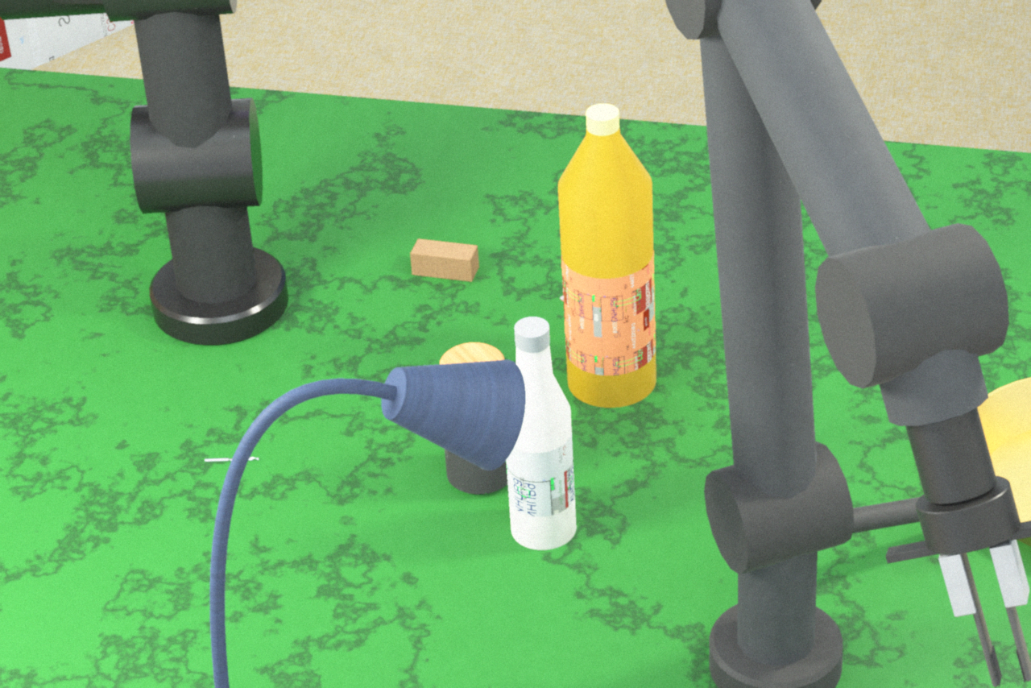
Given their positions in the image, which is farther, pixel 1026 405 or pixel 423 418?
pixel 1026 405

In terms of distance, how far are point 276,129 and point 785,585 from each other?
3.549 feet

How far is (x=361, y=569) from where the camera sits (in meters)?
2.179

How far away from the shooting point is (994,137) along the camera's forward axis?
4194mm

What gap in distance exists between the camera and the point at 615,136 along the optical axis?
220.1cm

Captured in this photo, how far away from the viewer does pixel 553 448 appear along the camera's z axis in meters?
2.120

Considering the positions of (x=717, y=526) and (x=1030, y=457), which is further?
(x=1030, y=457)

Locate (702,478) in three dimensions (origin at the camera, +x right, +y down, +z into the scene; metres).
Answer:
(0.176, 0.126, 2.257)

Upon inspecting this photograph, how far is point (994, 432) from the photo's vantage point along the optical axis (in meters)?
2.262

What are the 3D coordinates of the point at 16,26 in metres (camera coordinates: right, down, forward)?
(-0.937, -0.595, 4.498)

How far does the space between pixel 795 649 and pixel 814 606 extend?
0.132 feet

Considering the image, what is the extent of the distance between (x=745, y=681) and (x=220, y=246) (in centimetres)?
75.5

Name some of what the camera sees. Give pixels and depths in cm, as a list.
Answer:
- bottle (607, 267): 224.8 cm

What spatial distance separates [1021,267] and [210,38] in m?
0.872

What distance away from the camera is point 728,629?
2042 mm

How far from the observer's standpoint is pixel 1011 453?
2.256 metres

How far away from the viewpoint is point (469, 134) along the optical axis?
2769 millimetres

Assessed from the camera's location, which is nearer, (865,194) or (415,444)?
(865,194)
